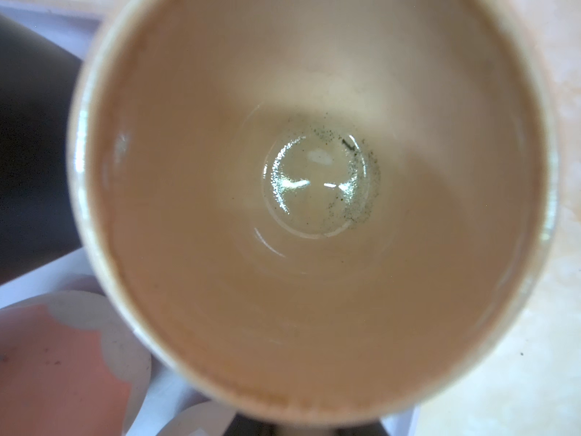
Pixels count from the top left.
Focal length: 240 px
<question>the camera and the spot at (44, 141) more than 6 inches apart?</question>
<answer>no</answer>
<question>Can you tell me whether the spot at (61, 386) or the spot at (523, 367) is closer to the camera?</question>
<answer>the spot at (61, 386)</answer>
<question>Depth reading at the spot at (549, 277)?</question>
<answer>about 5.0 inches</answer>
